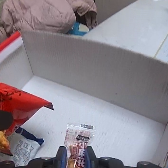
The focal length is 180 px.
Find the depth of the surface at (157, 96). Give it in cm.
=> 23.6 cm
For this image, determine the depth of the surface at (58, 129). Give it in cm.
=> 27.2 cm
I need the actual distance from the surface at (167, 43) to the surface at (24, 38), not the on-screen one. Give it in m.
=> 0.348 m
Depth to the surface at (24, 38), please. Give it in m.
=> 0.303 m
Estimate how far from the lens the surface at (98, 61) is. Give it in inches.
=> 10.1 in
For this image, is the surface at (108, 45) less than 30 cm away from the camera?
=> yes
